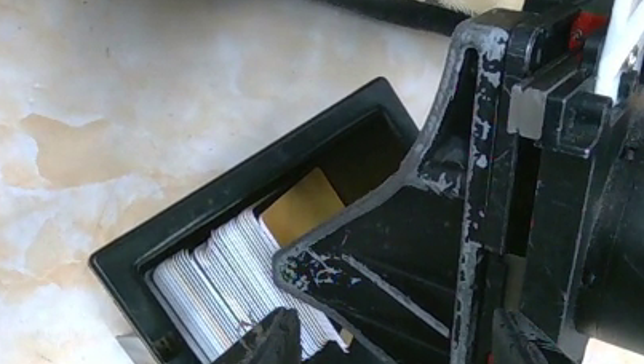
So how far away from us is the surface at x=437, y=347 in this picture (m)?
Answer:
0.179
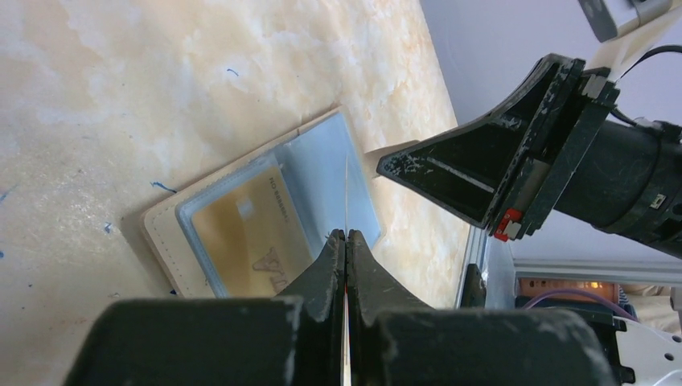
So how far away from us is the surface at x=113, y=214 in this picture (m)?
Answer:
0.121
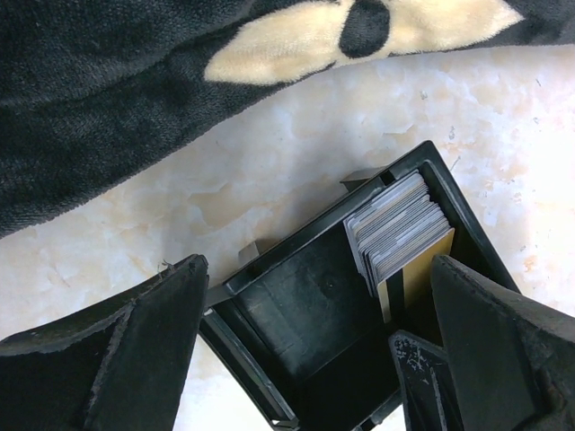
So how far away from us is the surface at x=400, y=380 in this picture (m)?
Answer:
0.216
